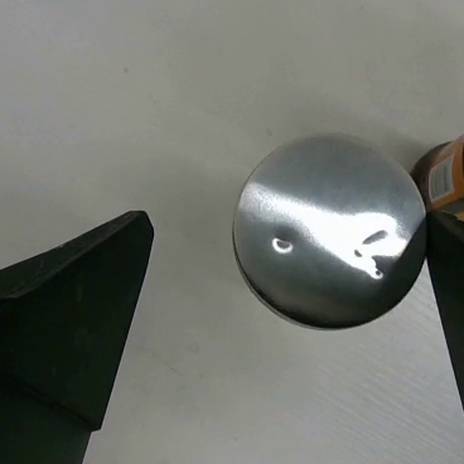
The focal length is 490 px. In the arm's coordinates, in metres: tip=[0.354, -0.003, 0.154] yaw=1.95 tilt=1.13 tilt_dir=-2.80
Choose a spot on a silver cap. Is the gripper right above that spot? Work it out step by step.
Silver cap: at (328, 230)
Spot straight below the gripper: (285, 223)
Offset right in the image: about 0.010 m
Offset up in the image: about -0.004 m
Image right, in the arm's axes = (cos(yaw), sin(yaw)) = (cos(1.95), sin(1.95)) = (-0.370, 0.929)
Image up, in the arm's axes = (-sin(yaw), cos(yaw)) = (-0.929, -0.370)
Move = offset right * image right + offset up * image up = 0.010 * (-0.370, 0.929) + (-0.004) * (-0.929, -0.370) = (0.000, 0.011) m
Goal = tip + move = (0.354, -0.003) + (0.000, 0.011) = (0.354, 0.008) m
Distance to move = sqrt(0.000^2 + 0.011^2) = 0.011 m
Lined up (within 0.02 m)? 0.011 < 0.02, so yes
